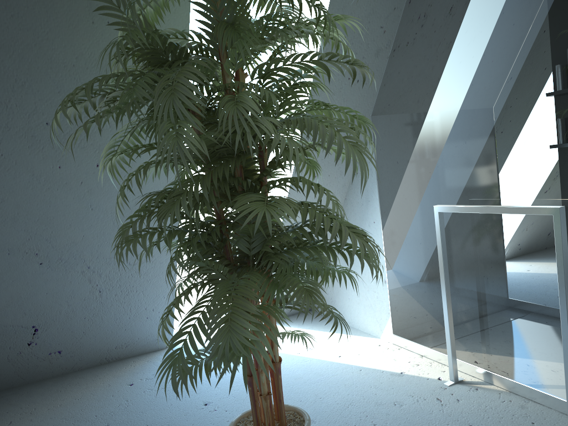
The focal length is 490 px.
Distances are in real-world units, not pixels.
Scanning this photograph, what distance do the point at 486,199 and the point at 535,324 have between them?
56 centimetres

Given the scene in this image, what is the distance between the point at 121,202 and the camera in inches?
62.7

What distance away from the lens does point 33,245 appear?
242 centimetres

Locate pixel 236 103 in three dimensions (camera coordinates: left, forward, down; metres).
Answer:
(0.12, 1.21, -0.27)

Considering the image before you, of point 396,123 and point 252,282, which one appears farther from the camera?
point 396,123

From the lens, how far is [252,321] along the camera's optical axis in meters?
1.18

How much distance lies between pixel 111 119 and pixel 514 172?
1749 mm

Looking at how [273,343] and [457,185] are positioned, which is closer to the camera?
[273,343]

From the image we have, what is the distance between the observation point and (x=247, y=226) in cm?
142

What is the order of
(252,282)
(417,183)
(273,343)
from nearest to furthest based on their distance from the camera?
(252,282) → (273,343) → (417,183)

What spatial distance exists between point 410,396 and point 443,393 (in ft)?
0.50

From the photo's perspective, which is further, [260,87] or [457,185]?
[457,185]

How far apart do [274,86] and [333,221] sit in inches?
21.9

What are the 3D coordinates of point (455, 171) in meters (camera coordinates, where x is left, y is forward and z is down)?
(-0.81, 2.33, -0.20)

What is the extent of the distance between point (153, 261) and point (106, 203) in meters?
0.52

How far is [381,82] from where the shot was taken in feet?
8.91

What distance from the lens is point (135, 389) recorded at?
273 centimetres

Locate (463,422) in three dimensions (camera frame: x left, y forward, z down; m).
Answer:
(-0.74, 2.01, 0.86)

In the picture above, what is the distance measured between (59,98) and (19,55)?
0.22 meters

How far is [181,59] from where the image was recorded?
4.92 ft

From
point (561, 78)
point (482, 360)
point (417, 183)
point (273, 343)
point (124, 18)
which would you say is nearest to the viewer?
point (124, 18)

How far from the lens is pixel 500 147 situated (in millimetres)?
2083

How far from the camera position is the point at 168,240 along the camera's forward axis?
1.41m
